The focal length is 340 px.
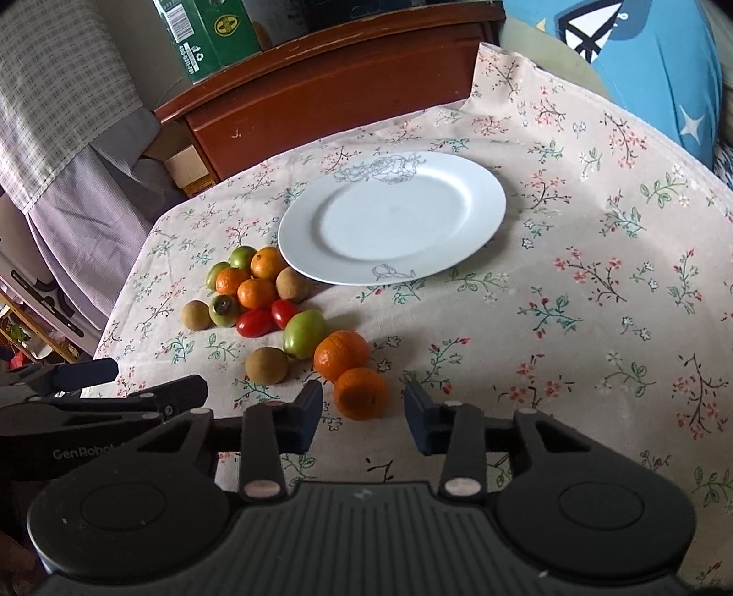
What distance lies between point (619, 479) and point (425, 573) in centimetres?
4.5

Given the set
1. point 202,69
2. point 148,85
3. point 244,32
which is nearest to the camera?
point 244,32

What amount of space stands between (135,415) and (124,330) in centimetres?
28.9

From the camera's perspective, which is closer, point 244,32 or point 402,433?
point 402,433

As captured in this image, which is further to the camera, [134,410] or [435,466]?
[435,466]

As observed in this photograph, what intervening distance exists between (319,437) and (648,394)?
0.651ft

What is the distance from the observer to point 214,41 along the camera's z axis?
1.003 feet

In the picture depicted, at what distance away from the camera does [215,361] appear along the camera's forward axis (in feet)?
0.847

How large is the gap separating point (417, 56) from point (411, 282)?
332mm

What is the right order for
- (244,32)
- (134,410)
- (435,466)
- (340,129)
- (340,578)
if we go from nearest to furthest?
(340,578), (134,410), (435,466), (244,32), (340,129)

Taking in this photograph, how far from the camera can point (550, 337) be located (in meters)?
0.186

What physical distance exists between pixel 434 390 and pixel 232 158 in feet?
1.472

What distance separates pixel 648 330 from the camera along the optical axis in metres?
0.162

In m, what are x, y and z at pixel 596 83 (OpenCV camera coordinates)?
(0.201, -0.192, 0.190)

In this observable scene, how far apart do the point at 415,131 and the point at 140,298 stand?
1.371ft

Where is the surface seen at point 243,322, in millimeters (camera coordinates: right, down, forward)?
(-91, 11, 254)

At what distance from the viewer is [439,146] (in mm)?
356

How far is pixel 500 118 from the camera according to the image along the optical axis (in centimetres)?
36.9

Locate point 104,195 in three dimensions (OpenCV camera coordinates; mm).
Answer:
(-497, -218, 495)

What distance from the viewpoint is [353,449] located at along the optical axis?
18.1 centimetres

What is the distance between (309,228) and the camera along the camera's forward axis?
31.2 cm

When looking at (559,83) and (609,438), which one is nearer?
(609,438)

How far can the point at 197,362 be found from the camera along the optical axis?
0.867 ft
